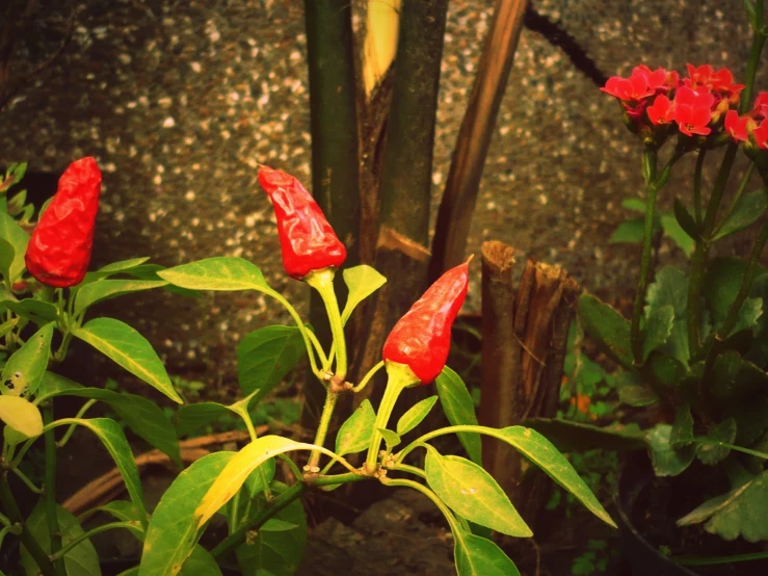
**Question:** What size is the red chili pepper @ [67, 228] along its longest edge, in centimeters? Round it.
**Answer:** 4

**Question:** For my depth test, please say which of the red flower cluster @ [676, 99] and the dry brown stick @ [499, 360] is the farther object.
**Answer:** dry brown stick

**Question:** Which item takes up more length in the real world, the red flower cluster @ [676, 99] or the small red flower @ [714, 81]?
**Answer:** red flower cluster

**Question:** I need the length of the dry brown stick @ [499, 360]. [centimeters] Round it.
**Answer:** 10

